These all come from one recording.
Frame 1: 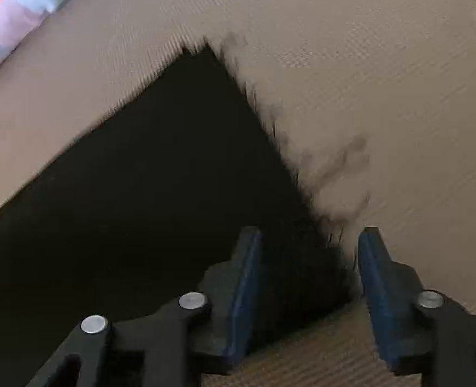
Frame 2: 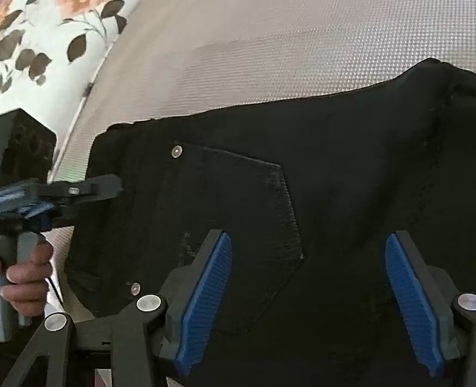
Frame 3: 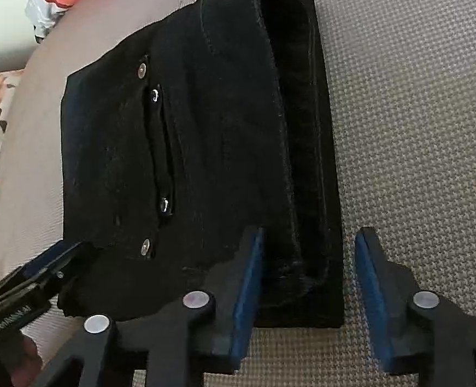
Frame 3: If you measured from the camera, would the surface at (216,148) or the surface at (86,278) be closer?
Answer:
surface at (216,148)
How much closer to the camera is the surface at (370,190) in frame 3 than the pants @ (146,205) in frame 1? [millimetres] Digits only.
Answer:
59
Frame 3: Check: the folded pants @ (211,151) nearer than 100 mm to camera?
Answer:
No.
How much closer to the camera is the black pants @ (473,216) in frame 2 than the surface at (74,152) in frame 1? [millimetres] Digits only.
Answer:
108
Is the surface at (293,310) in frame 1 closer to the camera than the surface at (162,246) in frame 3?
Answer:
Yes.
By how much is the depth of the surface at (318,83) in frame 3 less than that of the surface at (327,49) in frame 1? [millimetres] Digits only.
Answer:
41
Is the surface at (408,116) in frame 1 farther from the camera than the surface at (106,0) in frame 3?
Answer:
No.
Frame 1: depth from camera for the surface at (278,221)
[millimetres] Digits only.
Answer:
165
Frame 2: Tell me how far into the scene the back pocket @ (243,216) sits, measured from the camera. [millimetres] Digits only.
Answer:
221
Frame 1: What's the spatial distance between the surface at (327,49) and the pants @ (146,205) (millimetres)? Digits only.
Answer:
149
